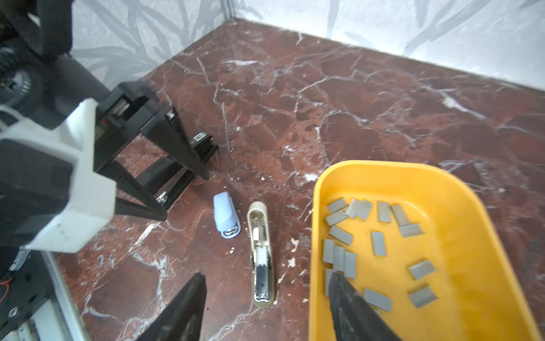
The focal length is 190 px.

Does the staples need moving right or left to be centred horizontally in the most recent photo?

left

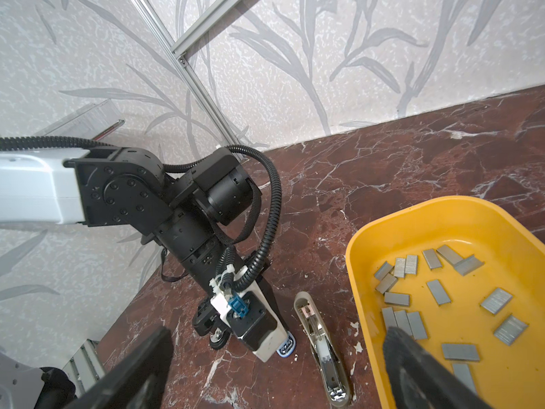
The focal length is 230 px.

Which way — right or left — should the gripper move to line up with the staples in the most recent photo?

right

